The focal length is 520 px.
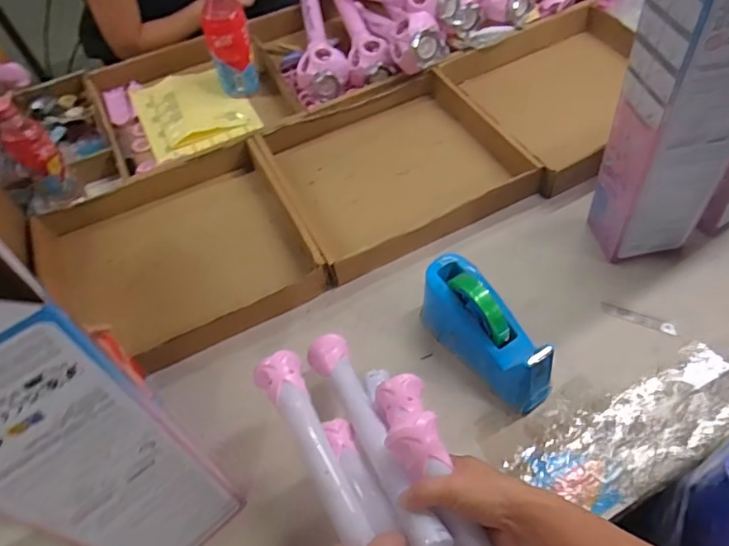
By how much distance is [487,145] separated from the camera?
37.49 inches

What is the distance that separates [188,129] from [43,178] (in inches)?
10.90

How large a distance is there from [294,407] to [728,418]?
0.51m

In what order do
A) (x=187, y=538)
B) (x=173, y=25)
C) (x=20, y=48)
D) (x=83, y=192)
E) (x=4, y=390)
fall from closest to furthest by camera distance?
(x=4, y=390) < (x=187, y=538) < (x=83, y=192) < (x=173, y=25) < (x=20, y=48)

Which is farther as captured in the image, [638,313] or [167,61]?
[167,61]

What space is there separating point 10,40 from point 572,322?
2.35m

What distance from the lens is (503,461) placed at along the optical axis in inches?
23.84

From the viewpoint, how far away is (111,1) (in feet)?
3.98

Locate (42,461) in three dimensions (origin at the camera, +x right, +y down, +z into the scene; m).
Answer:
(-0.211, 0.124, 0.355)

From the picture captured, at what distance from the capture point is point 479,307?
2.036ft

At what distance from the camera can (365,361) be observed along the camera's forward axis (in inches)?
27.78

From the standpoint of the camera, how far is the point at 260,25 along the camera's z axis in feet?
3.84

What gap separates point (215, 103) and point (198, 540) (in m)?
0.83

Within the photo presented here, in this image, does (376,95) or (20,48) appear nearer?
(376,95)

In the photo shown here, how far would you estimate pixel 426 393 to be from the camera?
66.7cm

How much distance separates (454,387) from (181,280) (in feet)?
1.52

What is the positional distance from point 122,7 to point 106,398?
1.17m

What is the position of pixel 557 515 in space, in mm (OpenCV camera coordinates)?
(147, 184, 385)

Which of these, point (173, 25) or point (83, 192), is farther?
point (173, 25)

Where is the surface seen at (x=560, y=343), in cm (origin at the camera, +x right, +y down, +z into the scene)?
(26.8, 9.6, 69.2)

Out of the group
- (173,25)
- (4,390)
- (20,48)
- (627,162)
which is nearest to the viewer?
(4,390)

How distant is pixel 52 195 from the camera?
94.1 centimetres

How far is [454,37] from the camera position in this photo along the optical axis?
42.37 inches
